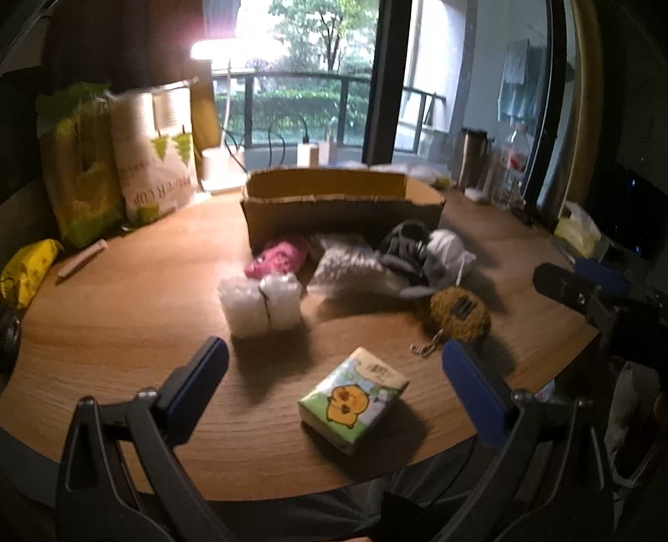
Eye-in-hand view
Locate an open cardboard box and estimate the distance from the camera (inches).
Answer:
(341, 207), 11 inches
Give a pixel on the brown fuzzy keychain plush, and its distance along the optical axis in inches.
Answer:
(459, 314), 8 inches
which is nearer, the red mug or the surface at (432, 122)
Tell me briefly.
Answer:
I can't find the red mug in this picture.
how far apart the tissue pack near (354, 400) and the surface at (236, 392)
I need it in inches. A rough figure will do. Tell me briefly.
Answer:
3 inches
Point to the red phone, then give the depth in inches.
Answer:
No red phone in view, so I can't say.
